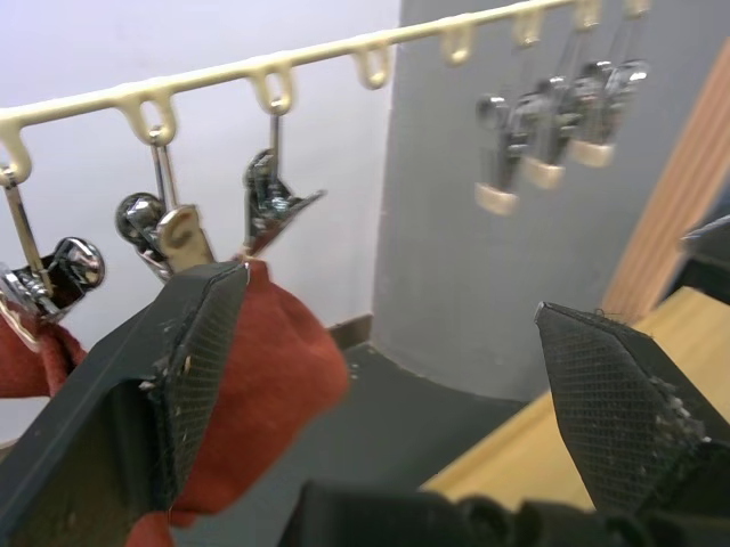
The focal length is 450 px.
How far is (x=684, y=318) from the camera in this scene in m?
0.435

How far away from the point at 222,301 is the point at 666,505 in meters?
0.080

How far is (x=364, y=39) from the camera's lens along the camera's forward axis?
0.583 feet

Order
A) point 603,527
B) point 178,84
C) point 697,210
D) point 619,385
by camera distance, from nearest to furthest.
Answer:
point 603,527 → point 619,385 → point 178,84 → point 697,210

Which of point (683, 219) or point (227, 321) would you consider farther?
point (683, 219)

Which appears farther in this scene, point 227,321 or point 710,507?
point 227,321

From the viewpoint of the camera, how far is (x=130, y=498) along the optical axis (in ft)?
0.217

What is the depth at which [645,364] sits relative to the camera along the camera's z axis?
2.87 inches

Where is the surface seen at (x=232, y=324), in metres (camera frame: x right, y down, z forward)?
(-0.028, 0.011, 0.094)

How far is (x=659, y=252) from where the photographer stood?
0.464 meters

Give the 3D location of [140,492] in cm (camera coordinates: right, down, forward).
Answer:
(-3.4, 3.4, 6.8)

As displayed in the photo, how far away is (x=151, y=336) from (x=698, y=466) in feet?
0.265

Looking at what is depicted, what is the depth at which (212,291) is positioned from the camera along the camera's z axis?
0.080 meters

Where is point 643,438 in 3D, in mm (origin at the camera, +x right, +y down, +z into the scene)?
(44, 26, 69)

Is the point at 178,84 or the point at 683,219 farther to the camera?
the point at 683,219

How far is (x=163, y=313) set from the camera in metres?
0.071

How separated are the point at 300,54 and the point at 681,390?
0.158 m

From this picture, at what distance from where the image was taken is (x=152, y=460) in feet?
0.224

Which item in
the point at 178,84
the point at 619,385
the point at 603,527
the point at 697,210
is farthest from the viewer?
the point at 697,210

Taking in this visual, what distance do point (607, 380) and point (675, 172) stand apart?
43.9cm

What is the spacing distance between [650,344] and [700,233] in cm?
6.6

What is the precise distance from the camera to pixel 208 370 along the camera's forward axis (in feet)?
0.255
